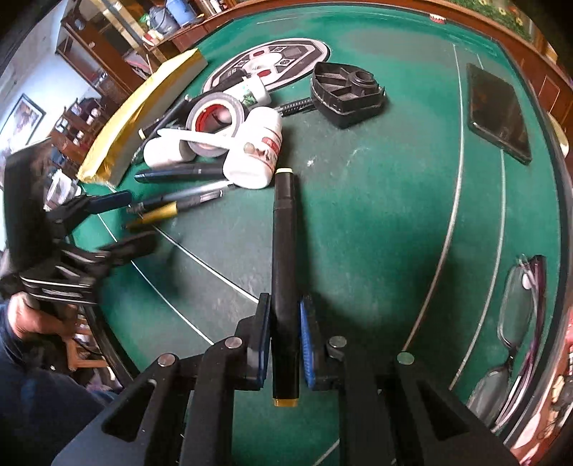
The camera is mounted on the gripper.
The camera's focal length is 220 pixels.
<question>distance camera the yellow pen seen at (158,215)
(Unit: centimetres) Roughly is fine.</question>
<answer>18cm.</answer>
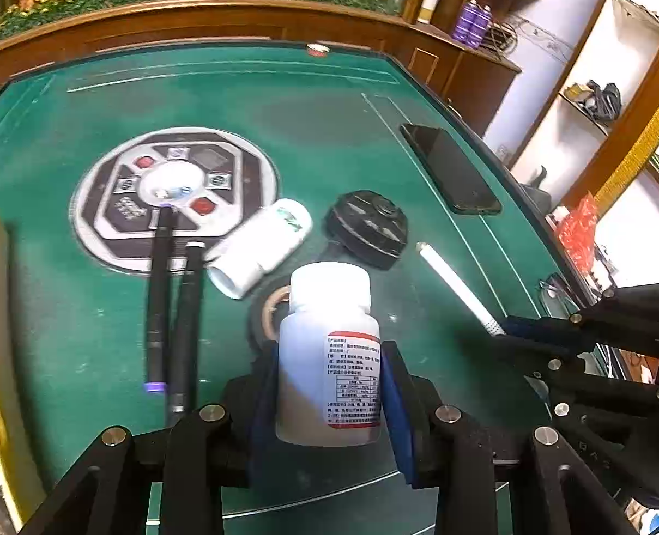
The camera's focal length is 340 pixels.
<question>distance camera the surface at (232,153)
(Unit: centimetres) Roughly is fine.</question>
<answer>31cm.</answer>
